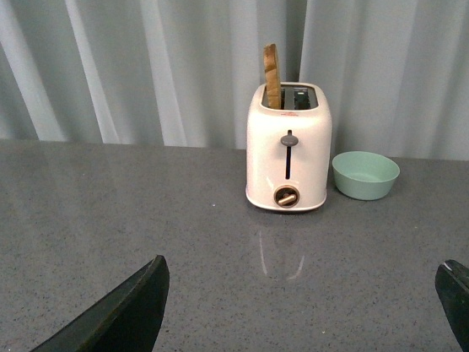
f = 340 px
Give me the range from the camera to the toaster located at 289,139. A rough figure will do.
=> Depth: 46cm.
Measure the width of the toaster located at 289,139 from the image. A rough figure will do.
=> Somewhere near 12cm.
